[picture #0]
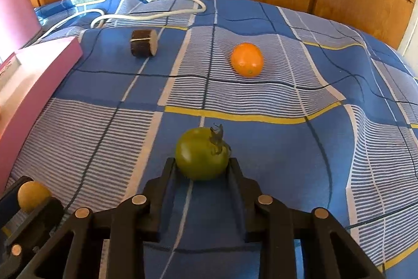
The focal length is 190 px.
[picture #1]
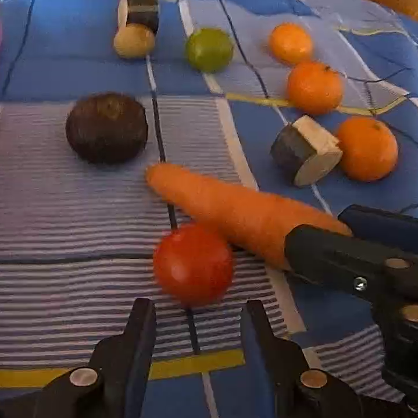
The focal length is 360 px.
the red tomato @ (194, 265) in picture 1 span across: 30 mm
